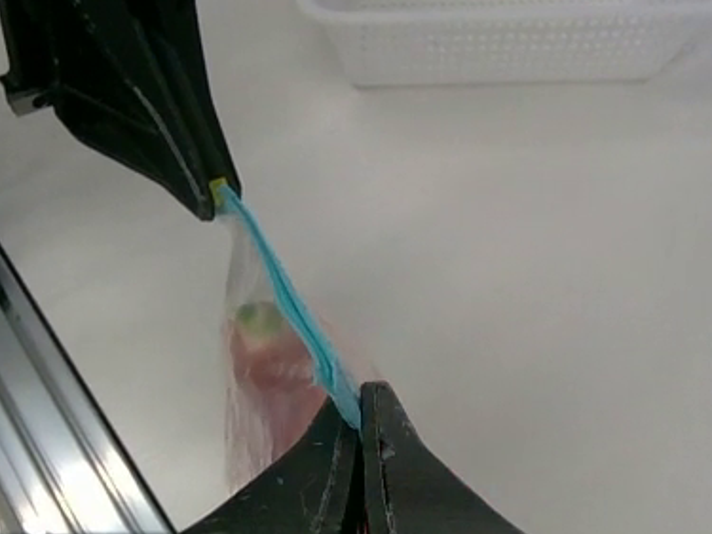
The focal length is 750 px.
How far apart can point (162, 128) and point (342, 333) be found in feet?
0.856

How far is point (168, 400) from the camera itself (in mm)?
504

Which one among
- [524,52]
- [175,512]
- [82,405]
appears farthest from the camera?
[524,52]

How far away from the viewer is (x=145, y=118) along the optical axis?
29.8 centimetres

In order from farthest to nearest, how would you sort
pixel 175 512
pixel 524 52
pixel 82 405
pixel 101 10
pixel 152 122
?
pixel 524 52 → pixel 82 405 → pixel 175 512 → pixel 152 122 → pixel 101 10

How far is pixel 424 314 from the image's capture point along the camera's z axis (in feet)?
1.748

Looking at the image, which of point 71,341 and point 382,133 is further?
point 382,133

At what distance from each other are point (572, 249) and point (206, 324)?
0.277 m

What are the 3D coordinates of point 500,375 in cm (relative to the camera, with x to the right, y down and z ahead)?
(9.8, 7.4, 50.2)

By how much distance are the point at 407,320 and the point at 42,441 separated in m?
0.258

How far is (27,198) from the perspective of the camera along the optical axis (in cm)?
61.3

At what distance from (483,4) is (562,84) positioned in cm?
12.4

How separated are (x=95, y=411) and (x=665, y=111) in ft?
1.697

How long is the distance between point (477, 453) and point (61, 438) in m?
0.272

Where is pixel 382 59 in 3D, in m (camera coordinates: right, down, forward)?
(0.022, -0.171, 0.624)

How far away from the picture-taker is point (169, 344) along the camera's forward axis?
52.9cm

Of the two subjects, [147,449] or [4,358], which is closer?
[147,449]

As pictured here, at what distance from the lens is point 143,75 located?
0.286 m

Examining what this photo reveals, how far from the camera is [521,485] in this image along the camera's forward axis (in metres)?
0.459

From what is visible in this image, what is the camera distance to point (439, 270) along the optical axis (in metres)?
0.554

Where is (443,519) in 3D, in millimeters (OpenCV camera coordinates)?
(9, 27, 79)

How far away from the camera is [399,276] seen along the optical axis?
1.811ft

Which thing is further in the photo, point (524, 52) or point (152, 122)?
point (524, 52)
